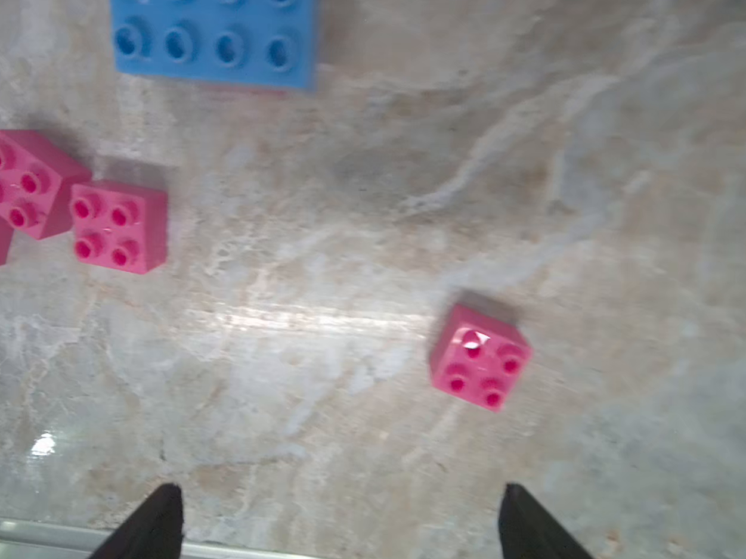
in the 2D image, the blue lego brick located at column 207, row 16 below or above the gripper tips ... above
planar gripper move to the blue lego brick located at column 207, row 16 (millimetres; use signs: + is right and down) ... (-44, -100)
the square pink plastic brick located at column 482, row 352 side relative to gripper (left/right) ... right
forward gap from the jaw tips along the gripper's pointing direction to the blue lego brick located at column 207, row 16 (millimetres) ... 81
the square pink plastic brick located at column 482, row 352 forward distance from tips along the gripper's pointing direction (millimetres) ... 72
